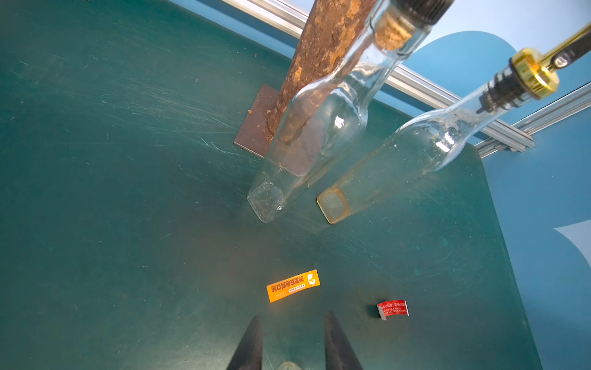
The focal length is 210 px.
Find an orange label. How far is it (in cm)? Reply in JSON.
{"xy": [304, 280], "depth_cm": 30.1}
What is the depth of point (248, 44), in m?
0.402
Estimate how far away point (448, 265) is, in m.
0.421
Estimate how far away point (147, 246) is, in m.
0.245
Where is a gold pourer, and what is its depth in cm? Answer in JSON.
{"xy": [534, 67], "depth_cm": 13.2}
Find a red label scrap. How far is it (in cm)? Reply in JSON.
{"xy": [391, 307], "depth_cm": 32.6}
